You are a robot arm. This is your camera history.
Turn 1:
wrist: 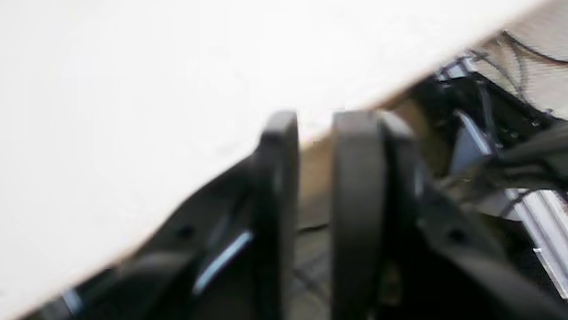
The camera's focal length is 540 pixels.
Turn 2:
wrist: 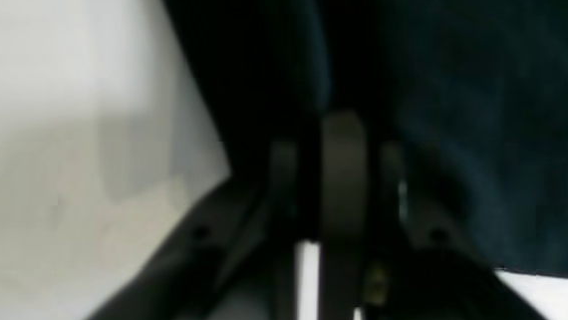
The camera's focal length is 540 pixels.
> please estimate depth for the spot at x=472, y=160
approx. 4.8 inches
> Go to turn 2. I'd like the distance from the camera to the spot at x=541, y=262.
approx. 4.9 inches
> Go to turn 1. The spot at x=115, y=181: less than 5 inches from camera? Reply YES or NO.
NO
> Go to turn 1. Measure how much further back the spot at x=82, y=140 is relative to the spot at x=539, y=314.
approx. 6.2 inches
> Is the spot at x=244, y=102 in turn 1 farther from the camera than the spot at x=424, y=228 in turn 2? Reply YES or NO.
YES
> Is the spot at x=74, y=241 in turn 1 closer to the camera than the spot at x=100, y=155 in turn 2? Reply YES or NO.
NO
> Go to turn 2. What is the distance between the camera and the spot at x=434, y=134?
approx. 4.8 inches
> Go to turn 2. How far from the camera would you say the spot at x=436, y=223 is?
approx. 3.5 inches
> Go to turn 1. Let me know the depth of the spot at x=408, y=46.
approx. 7.6 inches
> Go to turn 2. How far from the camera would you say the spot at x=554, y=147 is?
approx. 5.1 inches
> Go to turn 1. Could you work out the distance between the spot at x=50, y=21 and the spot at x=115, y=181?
approx. 2.7 inches
